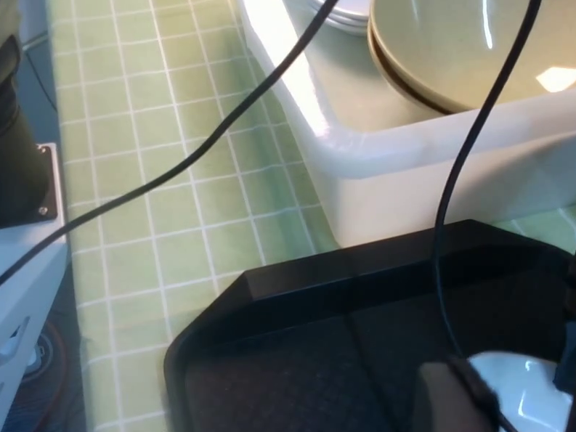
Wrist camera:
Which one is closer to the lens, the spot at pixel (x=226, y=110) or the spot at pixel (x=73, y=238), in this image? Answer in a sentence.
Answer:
The spot at pixel (x=226, y=110) and the spot at pixel (x=73, y=238) differ in depth, and the closer of them is the spot at pixel (x=73, y=238).
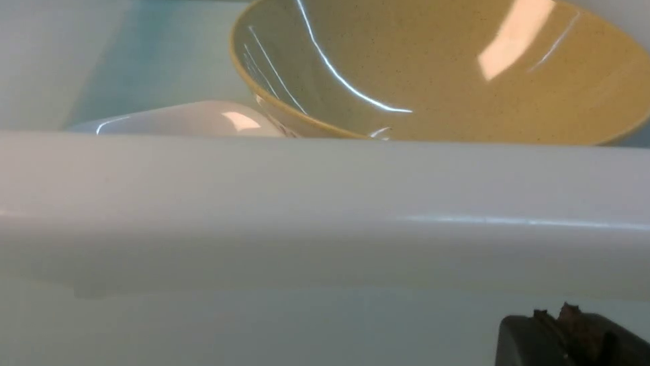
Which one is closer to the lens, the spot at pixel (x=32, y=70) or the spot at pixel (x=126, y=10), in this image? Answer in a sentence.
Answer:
The spot at pixel (x=32, y=70) and the spot at pixel (x=126, y=10) differ in depth, and the closer of them is the spot at pixel (x=32, y=70).
